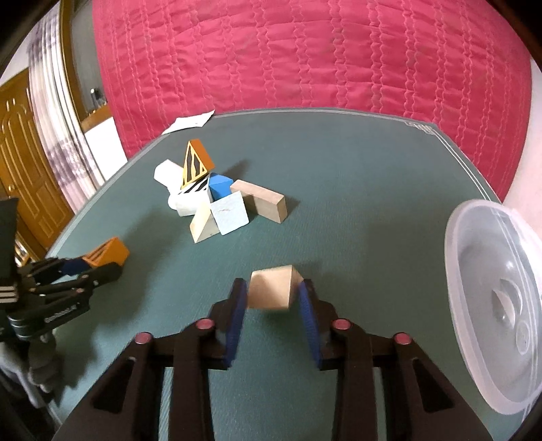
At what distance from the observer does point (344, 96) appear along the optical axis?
458mm

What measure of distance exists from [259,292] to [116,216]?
28.0cm

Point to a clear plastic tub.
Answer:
(491, 288)

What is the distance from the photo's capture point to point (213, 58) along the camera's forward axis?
1.451 feet

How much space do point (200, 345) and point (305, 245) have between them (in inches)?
5.19

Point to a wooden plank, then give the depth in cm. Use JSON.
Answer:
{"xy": [268, 202], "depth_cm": 19.4}

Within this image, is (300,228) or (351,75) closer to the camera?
(300,228)

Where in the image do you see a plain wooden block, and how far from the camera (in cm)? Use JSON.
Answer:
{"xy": [268, 295], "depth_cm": 12.1}

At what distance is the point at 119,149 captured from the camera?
1.203 meters

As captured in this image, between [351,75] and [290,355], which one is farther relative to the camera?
[351,75]

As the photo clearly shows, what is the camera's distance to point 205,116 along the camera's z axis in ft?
1.717

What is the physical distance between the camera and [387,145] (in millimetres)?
302

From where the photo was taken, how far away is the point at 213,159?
0.325m

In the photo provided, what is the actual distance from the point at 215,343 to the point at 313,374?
78mm

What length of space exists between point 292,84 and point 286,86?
1.7 cm

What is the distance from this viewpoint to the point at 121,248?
19.0 cm

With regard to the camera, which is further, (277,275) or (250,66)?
(250,66)

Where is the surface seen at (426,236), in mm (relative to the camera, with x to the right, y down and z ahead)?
(154, 5, 168)

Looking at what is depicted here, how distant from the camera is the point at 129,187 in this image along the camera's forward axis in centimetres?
31.8

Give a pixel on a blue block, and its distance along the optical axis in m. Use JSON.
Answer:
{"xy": [220, 185], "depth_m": 0.218}

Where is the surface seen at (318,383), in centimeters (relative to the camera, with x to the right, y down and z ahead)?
(3.0, 9.7, 10.5)
